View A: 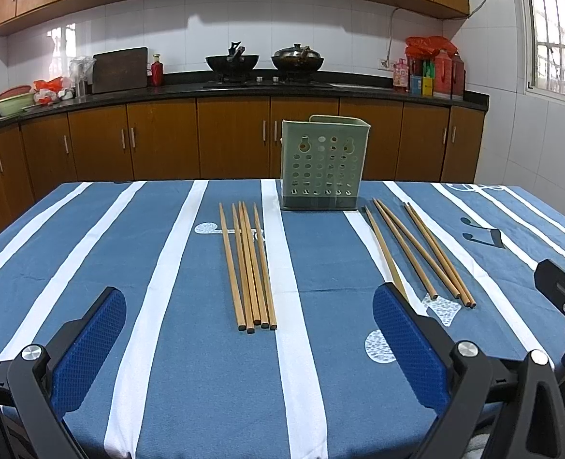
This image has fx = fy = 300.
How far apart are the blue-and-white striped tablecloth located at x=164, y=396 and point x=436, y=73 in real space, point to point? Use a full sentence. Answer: The distance from the blue-and-white striped tablecloth located at x=164, y=396 to point x=436, y=73 is 233.4 cm.
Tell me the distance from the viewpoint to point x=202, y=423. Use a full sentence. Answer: Point x=202, y=423 appears at a camera distance of 17.7 cm.
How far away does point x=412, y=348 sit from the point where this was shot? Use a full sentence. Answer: The range from the camera to point x=412, y=348 is 8.3 cm.
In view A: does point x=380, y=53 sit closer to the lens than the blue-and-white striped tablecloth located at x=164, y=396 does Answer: no
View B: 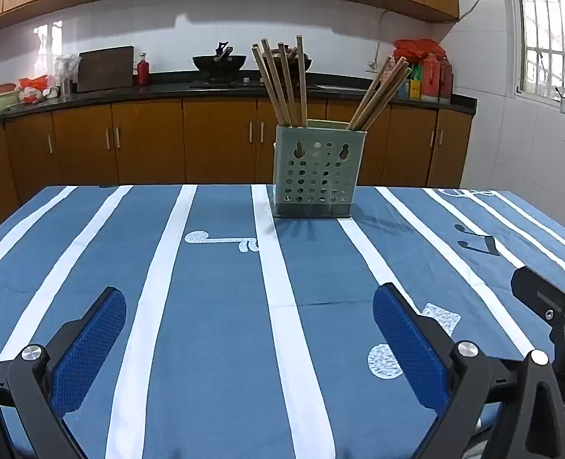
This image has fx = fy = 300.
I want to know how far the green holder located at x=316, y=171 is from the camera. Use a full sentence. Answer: The camera is separated from the green holder located at x=316, y=171 by 44.3 cm.
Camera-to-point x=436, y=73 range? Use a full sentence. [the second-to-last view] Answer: The depth of point x=436, y=73 is 174.6 cm.
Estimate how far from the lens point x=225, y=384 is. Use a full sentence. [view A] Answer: In camera coordinates, point x=225, y=384 has a depth of 21.1 cm.
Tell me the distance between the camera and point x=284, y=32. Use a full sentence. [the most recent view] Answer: The distance from the camera to point x=284, y=32 is 175.7 cm.
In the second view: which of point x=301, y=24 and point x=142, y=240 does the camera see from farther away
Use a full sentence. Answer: Seen from the camera, of point x=301, y=24 and point x=142, y=240 the further one is point x=301, y=24.
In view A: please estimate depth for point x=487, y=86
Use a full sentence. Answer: The scene depth at point x=487, y=86 is 159.9 cm.
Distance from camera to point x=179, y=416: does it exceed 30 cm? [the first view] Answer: no
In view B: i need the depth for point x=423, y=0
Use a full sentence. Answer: The distance from the camera to point x=423, y=0 is 146.3 cm.
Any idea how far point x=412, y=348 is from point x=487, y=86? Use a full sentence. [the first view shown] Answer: The direct distance between point x=412, y=348 and point x=487, y=86 works out to 234.8 cm.
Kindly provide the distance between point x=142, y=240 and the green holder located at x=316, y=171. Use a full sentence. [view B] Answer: The segment joining point x=142, y=240 and the green holder located at x=316, y=171 has a length of 27.2 cm.
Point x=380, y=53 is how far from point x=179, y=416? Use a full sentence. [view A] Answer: In the real scene, point x=179, y=416 and point x=380, y=53 are separated by 242.8 cm, point to point.
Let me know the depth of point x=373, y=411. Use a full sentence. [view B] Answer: Measured from the camera, point x=373, y=411 is 19.7 cm away.
